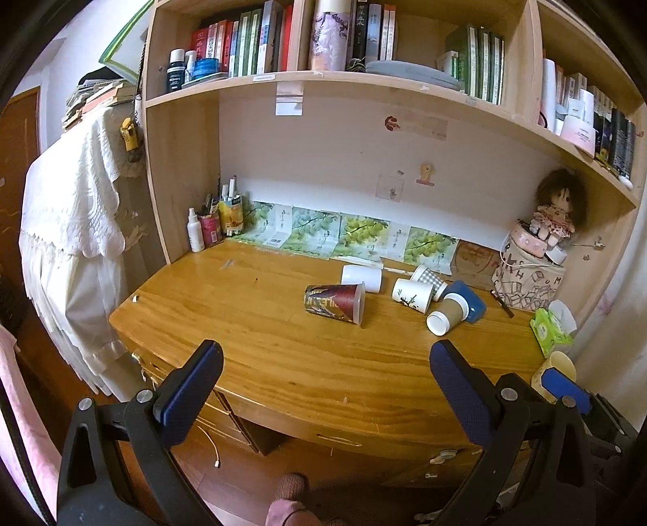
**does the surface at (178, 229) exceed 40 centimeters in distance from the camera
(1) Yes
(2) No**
(1)

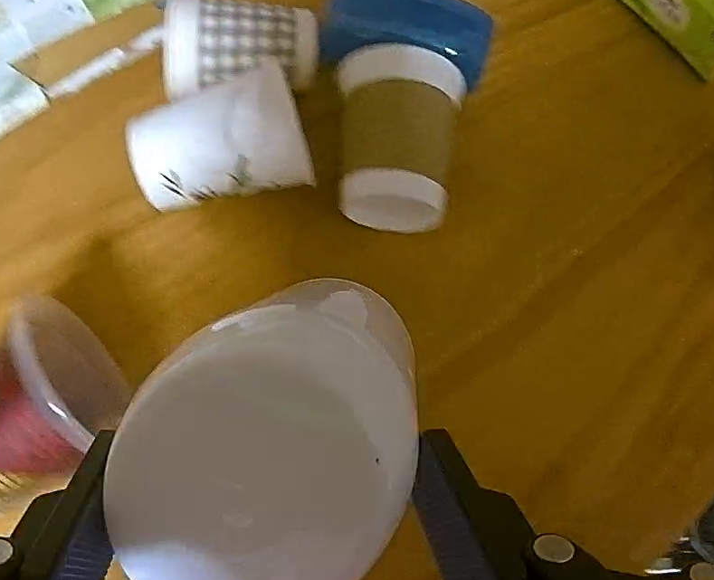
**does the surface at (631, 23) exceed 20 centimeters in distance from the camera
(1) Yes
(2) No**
(1)

